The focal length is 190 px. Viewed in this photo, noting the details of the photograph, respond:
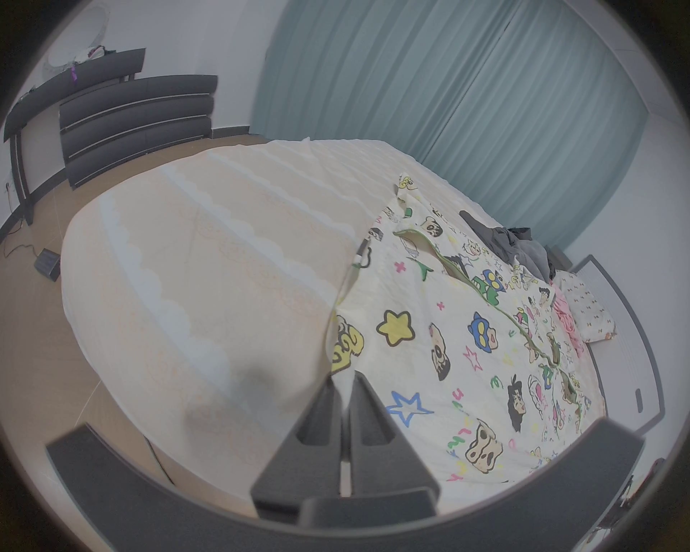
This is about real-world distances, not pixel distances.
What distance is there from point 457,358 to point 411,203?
256 millimetres

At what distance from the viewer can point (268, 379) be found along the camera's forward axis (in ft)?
0.261

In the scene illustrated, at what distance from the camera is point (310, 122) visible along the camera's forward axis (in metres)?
1.354

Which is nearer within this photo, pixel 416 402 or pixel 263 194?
pixel 416 402

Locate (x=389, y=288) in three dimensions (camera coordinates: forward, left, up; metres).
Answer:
(0.134, -0.033, -0.009)

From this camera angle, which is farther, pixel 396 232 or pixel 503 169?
pixel 503 169

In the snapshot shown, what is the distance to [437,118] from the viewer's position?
1.034m

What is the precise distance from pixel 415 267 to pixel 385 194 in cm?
21.0

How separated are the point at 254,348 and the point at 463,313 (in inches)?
6.77

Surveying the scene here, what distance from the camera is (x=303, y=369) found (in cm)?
8.9

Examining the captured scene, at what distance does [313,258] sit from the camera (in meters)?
0.143

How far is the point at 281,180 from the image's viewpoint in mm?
212

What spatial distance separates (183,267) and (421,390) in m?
0.163

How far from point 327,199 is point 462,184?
1.573 meters

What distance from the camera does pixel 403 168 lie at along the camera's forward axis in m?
0.615

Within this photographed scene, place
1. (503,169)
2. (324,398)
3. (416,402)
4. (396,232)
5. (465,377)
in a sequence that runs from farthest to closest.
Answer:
(503,169) > (396,232) > (465,377) > (416,402) > (324,398)

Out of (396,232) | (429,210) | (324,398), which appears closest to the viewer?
(324,398)

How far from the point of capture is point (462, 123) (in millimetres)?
982

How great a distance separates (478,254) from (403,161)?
659 mm

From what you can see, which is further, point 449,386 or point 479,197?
point 479,197

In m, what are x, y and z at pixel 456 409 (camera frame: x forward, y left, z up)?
(0.093, -0.073, -0.087)

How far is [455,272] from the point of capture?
20.3cm

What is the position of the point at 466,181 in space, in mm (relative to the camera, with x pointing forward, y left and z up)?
(1235, -987, 764)
